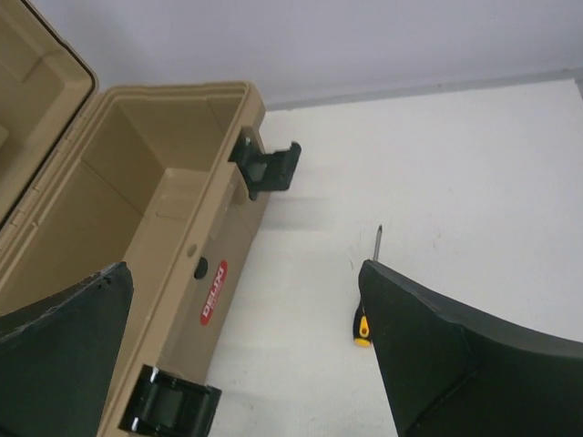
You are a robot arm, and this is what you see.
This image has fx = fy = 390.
Prompt: Which side of the gripper, left or right, faces away from the screwdriver at (361, 339) in the camera image?
Response: Left

Prompt: If you had to point to where the tan bin at (41, 177) is, would you point right or left of centre?
Response: Left

